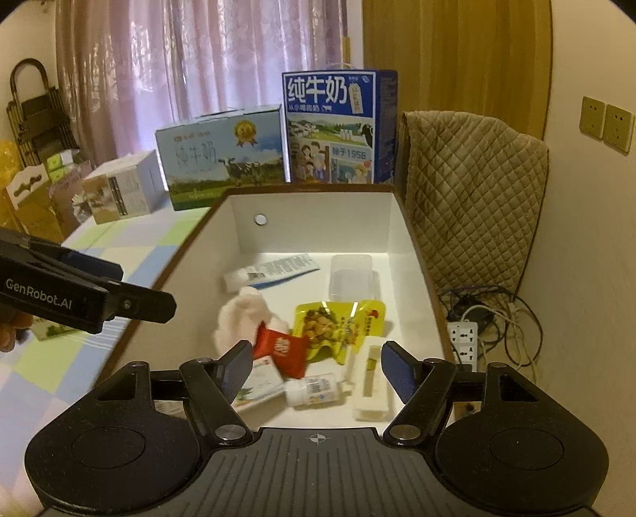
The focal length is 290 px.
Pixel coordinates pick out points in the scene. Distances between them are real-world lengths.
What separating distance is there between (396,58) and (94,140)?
186.1cm

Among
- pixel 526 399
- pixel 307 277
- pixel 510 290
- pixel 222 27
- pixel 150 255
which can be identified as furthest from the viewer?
pixel 222 27

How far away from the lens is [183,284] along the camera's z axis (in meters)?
0.29

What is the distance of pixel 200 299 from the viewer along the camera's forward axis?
1.089ft

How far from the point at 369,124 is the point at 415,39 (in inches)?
10.84

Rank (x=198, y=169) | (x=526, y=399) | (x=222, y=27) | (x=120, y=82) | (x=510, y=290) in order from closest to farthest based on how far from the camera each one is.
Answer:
(x=526, y=399) → (x=198, y=169) → (x=510, y=290) → (x=222, y=27) → (x=120, y=82)

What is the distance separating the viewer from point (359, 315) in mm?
333

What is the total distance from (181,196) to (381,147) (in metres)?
0.44

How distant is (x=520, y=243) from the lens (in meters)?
0.68

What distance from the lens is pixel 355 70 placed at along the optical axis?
43.7 centimetres

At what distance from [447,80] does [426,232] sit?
1.229 feet

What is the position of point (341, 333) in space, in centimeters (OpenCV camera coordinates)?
(2.7, 6.3, 31.9)

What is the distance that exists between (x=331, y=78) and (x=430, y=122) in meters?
0.23

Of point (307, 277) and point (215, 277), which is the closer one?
point (215, 277)

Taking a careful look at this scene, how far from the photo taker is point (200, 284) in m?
0.33

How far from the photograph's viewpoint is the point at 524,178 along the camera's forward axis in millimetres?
588

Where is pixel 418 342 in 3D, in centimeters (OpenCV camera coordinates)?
(9.2, 6.2, 25.6)

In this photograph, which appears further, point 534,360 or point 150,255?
point 534,360

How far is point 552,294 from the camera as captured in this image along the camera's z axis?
0.59m

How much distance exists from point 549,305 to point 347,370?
0.67 metres

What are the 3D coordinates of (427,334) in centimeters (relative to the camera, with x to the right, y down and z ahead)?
(9.0, 4.8, 22.9)

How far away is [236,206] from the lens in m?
0.43
